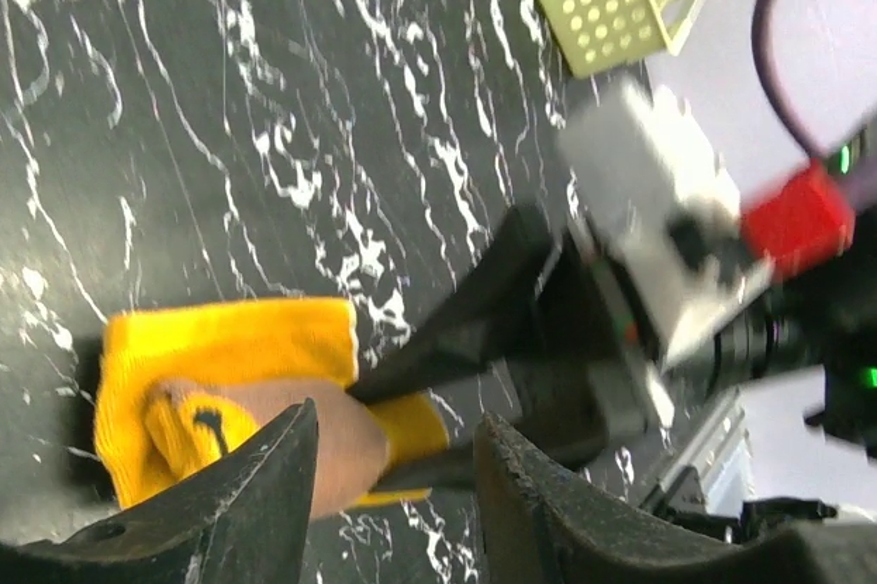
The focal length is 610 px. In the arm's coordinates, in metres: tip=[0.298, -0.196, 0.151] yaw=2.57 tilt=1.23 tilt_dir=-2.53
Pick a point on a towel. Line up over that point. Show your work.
Towel: pixel (210, 365)
Spot straight below the gripper: (224, 429)
Offset right in the image ≈ 0.012 m, ignoring height (the point only appears left of the landing spot because of the viewpoint)
Offset up in the image ≈ 0.027 m
Image right, in the arm's axes = (cos(yaw), sin(yaw)) = (cos(2.57), sin(2.57)) = (-0.841, 0.541)
Image up, in the arm's axes = (-sin(yaw), cos(yaw)) = (-0.541, -0.841)
Move = offset right · image right + offset up · image up = 0.012 · (-0.841, 0.541) + 0.027 · (-0.541, -0.841) = (-0.025, -0.016) m
Goal = tip + move = (0.298, -0.196) + (-0.025, -0.016) = (0.273, -0.212) m
Length of the move = √((-0.025)² + (-0.016)²) = 0.030 m
Lined up already (within 0.02 m)? 0.030 ≥ 0.02, so no
